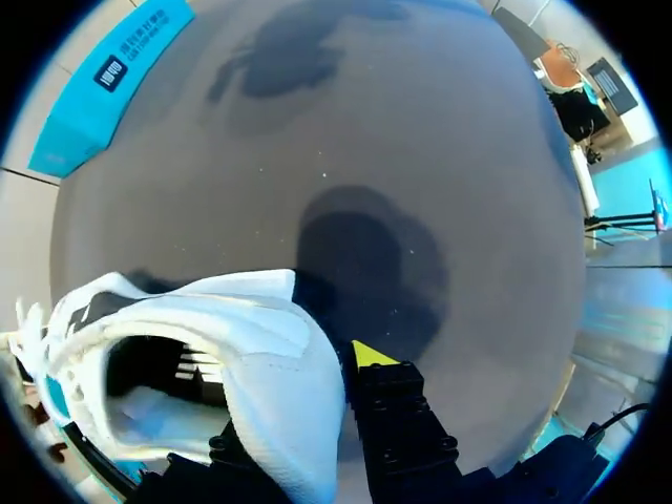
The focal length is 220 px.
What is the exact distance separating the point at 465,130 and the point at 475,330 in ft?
0.542

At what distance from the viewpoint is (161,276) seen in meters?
0.149

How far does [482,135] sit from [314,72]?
0.161 m

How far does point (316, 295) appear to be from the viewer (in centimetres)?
14.4

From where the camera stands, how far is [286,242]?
0.479 feet

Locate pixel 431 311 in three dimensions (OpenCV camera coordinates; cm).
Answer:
(6.7, 3.8, 14.2)

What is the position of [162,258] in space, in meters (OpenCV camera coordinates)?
(-0.148, 0.001, 0.149)

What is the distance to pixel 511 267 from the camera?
14.0 centimetres

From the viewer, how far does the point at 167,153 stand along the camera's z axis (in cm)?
15.3

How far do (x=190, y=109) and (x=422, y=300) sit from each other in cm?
27.6

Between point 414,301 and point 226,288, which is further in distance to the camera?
point 414,301

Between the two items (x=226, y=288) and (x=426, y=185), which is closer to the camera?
(x=226, y=288)

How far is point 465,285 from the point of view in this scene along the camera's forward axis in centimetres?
14.1

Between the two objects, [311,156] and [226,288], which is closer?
[226,288]

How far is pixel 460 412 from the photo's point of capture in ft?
0.452

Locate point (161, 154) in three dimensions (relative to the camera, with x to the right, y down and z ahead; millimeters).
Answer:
(-173, -102, 153)

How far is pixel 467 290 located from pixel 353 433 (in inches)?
5.73

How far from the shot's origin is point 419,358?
141mm

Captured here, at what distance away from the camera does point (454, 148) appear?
0.472ft

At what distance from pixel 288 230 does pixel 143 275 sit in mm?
151

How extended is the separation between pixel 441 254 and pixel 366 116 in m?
0.119
